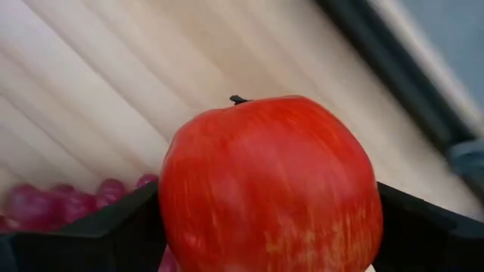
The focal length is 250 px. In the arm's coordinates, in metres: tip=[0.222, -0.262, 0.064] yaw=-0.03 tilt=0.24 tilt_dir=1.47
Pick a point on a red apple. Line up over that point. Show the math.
Red apple: at (268, 185)
Spot straight below the gripper: (264, 178)
Error right in the picture ≈ -0.003 m
Error up in the picture ≈ 0.010 m, after correcting for the viewing angle (in raw pixels, the point is below the landing spot)
Picture right, in the arm's axes = (cos(yaw), sin(yaw)) = (cos(-0.03), sin(-0.03)) = (1.000, -0.030)
Picture up, in the arm's axes = (-sin(yaw), cos(yaw)) = (0.030, 1.000)
Move = error right * picture right + error up * picture up = -0.003 * (1.000, -0.030) + 0.010 * (0.030, 1.000) = (-0.003, 0.010) m
Target = tip + move = (0.222, -0.262) + (-0.003, 0.010) = (0.219, -0.252) m
Distance to move = sqrt((-0.003)^2 + 0.010^2) = 0.010 m
Lined up to begin with (within 0.02 m)? 0.010 < 0.02, so yes
